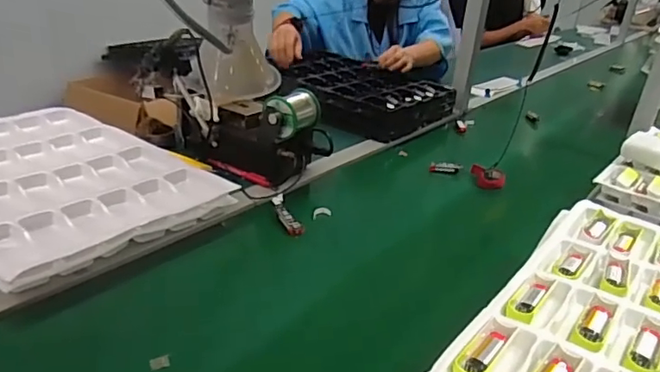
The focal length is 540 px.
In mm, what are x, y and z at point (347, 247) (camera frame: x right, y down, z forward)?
(35, 114, 979)

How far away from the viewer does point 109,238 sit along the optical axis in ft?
2.201

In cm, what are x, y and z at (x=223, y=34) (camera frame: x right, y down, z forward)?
(-17.1, -24.7, 92.3)

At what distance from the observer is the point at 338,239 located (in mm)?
978

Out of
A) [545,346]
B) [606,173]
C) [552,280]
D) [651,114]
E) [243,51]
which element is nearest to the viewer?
[545,346]

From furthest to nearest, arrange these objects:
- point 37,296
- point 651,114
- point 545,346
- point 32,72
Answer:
point 32,72 → point 651,114 → point 37,296 → point 545,346

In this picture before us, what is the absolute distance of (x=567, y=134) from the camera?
6.867 feet

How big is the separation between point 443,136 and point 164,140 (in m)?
0.663

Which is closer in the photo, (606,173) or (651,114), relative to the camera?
(606,173)

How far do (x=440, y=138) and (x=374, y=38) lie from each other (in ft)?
1.591

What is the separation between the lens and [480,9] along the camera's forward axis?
4.084ft

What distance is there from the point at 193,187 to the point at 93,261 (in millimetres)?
178

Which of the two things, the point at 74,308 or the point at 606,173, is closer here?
the point at 74,308

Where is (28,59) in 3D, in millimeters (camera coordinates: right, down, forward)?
(-1004, -416, 1951)

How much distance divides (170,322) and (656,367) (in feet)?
1.775

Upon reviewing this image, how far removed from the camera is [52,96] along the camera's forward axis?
207.3cm

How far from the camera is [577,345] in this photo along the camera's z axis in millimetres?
447

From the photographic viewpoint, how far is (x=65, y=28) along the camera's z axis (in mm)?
2051

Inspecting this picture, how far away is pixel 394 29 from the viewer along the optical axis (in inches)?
63.71

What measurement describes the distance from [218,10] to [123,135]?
0.265 m

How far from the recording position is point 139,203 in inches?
29.95

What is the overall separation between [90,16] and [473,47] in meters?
1.507
